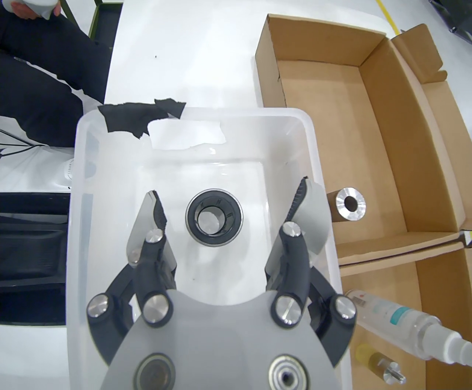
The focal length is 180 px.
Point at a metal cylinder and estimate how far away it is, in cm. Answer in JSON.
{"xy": [346, 202], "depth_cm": 20.2}
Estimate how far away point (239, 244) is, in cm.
21.7
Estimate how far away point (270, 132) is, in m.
0.179
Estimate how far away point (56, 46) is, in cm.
36.5
